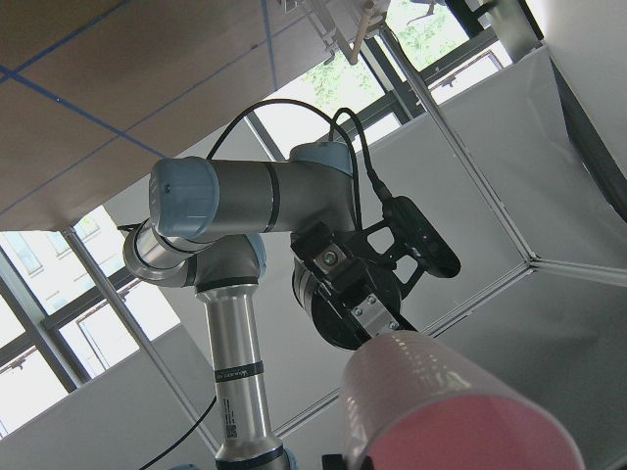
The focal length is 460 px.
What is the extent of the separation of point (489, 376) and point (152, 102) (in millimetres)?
979

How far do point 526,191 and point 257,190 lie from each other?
9.347 ft

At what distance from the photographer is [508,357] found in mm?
2778

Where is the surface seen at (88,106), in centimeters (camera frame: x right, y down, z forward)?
(-41.1, -24.0, 82.9)

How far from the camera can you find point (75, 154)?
97.8 centimetres

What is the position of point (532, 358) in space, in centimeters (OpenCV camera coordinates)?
(133.5, 74.2, 278.3)

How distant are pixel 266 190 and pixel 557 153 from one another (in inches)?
117.03

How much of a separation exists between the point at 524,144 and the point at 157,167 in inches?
115.45

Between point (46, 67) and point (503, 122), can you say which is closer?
point (46, 67)

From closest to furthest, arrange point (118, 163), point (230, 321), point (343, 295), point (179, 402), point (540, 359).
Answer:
point (343, 295), point (230, 321), point (118, 163), point (179, 402), point (540, 359)

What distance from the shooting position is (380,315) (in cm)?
32.1

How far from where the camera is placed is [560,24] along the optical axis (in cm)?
255.8

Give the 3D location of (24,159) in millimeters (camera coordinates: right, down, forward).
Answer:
(-550, -149, 862)

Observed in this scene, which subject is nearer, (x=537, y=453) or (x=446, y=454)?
(x=537, y=453)

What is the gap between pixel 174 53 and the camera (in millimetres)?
845

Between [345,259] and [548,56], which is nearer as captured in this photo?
[345,259]

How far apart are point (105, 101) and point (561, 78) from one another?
112.58 inches

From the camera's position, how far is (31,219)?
46.41 inches

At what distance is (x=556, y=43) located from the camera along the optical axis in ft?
8.838

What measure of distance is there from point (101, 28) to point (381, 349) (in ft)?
2.214

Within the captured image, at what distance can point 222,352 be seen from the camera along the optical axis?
64.4 cm

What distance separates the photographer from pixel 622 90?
94.25 inches

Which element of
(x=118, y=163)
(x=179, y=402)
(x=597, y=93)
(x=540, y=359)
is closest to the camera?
(x=118, y=163)
